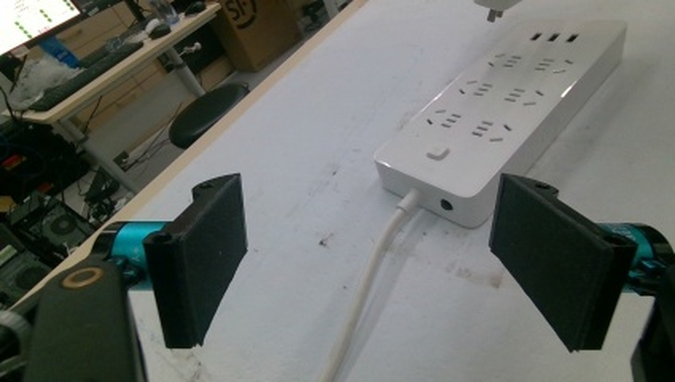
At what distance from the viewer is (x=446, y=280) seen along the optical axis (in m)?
0.203

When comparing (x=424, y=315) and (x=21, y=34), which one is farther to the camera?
(x=21, y=34)

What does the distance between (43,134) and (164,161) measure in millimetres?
808

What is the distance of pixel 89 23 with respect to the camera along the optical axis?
6.375ft

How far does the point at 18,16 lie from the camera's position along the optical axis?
119.5 centimetres

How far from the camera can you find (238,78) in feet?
8.415

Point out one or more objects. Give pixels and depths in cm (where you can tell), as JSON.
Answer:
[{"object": "thick white cord", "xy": [374, 263]}, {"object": "square button", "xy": [436, 150], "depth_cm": 23.5}]

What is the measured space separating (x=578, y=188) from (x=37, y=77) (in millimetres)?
1698

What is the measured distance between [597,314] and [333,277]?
0.176 m

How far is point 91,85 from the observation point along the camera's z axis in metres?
1.169

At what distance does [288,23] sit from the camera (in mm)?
2580

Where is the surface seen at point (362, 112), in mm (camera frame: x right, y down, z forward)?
(26, -83, 364)

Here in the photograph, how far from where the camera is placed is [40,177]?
2.080 meters

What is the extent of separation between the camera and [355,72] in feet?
1.432

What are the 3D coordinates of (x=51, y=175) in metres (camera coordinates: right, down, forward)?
(-1.769, -0.095, 2.118)

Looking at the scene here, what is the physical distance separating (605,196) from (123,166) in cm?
240.7

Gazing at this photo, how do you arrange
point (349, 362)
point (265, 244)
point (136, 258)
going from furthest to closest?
point (265, 244) → point (349, 362) → point (136, 258)

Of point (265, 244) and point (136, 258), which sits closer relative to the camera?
point (136, 258)
